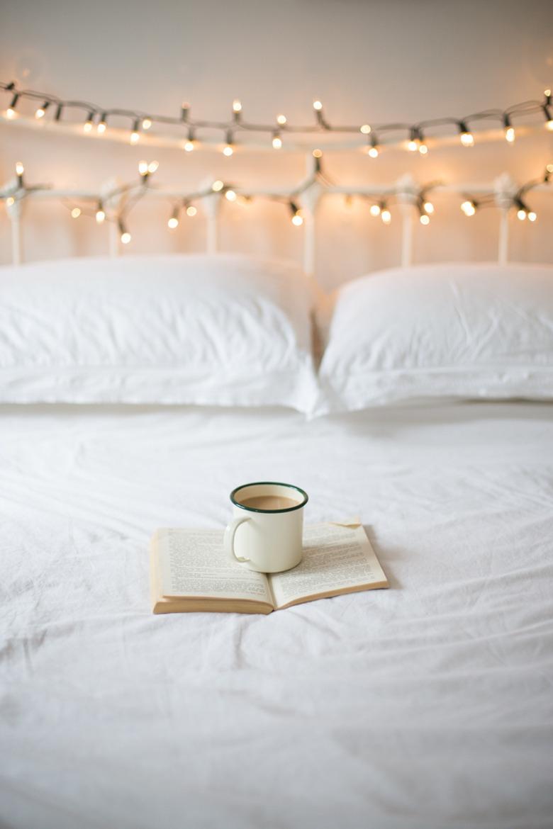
### Find the depth of the open book near <250, 590>.
It's about 990 millimetres away.

### Find the depth of the white ceramic mug near <266, 528>.
It's about 1021 millimetres away.

### What is the longest dimension of the open book near <250, 590>?
About 224 millimetres, I think.

